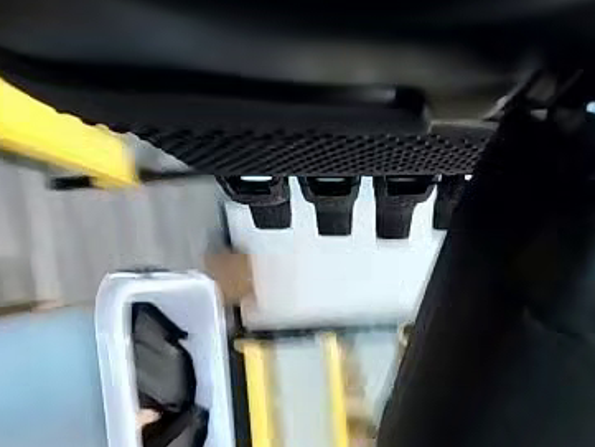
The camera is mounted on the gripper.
Question: Is the point at (4, 268) nearer to the point the photo was taken from than the point at (473, 421)? Write 1 for yes and 0 for no.
Answer: 0

Question: What's the z-distance of the point at (434, 187) from the camera?
Answer: About 5.5 inches.

Question: Which is the more faraway one, the point at (243, 134) or the point at (162, 14)?
Answer: The point at (243, 134).

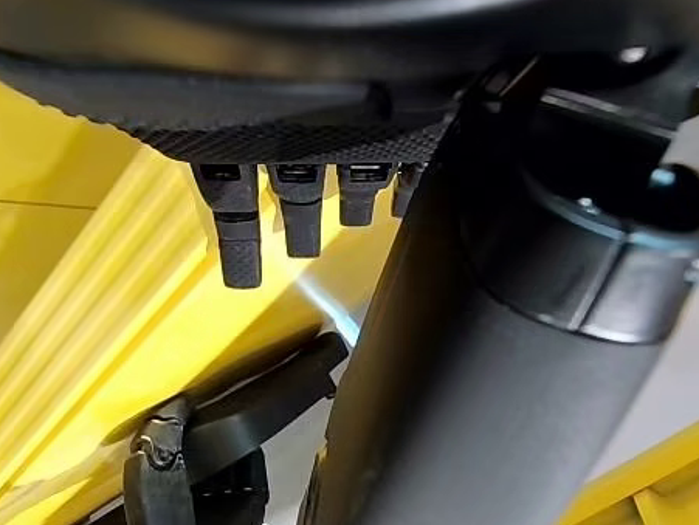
Question: Is the point at (501, 6) nearer to the point the photo was taken from than the point at (420, 411)? Write 1 for yes and 0 for no.
Answer: 1

Question: What's the z-distance of the point at (436, 109) from the camera?
Answer: About 2.4 inches.

